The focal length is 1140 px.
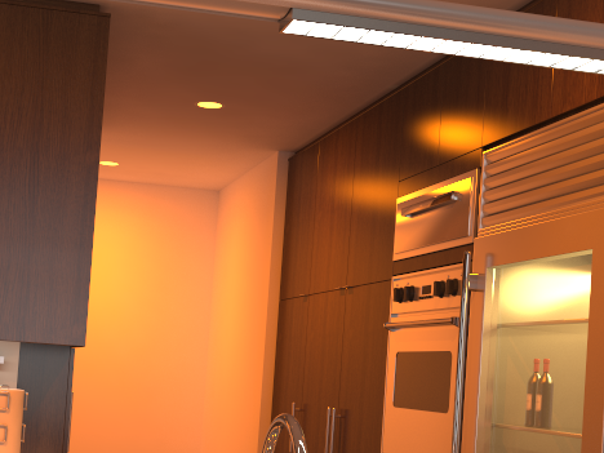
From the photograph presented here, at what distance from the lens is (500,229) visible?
380cm

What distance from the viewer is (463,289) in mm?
3857

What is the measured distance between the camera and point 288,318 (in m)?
6.19

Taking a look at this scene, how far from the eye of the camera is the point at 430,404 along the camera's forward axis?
4.18 m

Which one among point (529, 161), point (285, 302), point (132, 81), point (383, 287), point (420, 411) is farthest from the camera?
point (285, 302)

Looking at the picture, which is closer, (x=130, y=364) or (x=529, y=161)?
(x=529, y=161)

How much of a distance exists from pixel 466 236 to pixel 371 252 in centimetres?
101

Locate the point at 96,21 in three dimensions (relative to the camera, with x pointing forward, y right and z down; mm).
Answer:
(4057, -727, -722)

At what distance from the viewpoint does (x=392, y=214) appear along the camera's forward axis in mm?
4794

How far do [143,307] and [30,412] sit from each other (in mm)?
3569

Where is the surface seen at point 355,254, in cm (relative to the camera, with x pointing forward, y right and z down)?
(521, 24, 13)

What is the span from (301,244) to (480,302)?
7.68 ft

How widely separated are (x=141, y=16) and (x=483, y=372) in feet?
5.80

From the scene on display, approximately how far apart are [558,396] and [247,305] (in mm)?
3723

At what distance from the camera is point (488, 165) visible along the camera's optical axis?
3958 mm

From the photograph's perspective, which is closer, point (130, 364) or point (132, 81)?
point (132, 81)

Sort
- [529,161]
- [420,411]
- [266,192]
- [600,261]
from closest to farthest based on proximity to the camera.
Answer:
[600,261] → [529,161] → [420,411] → [266,192]

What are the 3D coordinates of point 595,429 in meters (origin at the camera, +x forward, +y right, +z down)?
(3.06, 0.77, 0.54)

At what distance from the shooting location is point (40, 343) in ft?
14.1

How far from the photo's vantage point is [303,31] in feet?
5.76

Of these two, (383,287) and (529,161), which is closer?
(529,161)

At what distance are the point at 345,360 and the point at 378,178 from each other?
838 millimetres

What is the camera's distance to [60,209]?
395 cm
